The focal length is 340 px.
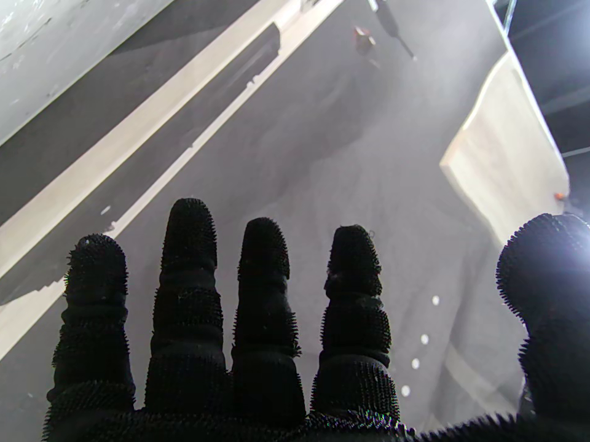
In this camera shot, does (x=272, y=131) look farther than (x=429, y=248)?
No

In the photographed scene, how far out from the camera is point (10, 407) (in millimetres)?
328

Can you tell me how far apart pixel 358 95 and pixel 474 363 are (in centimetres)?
65.6

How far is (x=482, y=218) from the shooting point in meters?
0.892

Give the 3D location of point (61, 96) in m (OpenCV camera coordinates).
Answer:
(-0.289, -0.155, 0.387)

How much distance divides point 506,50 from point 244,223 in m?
0.983

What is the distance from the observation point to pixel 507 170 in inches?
38.68

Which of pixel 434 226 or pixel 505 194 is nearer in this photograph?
pixel 434 226

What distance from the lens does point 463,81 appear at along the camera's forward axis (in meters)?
0.902

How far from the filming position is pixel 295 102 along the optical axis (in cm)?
59.9

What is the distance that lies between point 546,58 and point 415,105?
3282mm

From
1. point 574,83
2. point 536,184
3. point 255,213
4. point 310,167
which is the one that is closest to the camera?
point 255,213

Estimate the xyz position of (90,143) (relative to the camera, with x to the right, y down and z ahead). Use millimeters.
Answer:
(-261, -98, 402)

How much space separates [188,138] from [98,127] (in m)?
0.121

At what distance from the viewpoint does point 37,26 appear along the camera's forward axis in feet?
0.838

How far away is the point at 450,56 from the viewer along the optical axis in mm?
876

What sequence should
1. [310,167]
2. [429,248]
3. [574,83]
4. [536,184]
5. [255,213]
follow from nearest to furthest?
[255,213], [310,167], [429,248], [536,184], [574,83]

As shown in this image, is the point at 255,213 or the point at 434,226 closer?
the point at 255,213

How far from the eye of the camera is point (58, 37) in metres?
0.292

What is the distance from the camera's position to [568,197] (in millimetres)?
1196

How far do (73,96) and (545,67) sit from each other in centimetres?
386.9

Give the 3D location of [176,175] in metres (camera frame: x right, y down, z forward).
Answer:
(-0.171, -0.065, 0.467)

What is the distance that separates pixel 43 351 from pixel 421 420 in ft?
2.253
